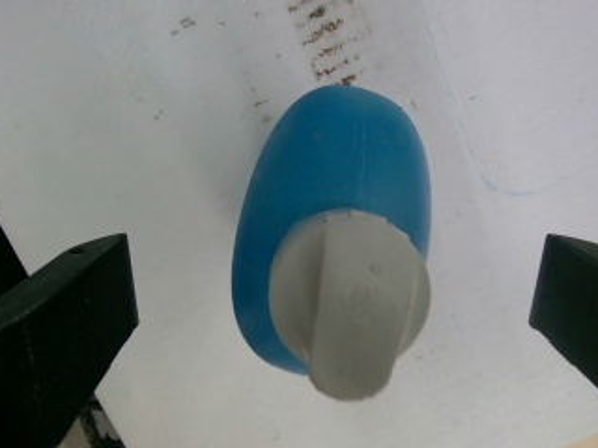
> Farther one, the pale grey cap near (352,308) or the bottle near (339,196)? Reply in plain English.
The bottle is the farther one.
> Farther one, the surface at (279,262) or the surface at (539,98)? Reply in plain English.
The surface at (539,98) is the farther one.
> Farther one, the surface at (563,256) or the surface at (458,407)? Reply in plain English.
The surface at (458,407) is the farther one.
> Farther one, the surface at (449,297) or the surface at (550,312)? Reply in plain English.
The surface at (449,297) is the farther one.
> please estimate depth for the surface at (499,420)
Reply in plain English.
I'd say 29.7 cm.
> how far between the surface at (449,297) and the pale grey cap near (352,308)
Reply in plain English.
~23.1 cm
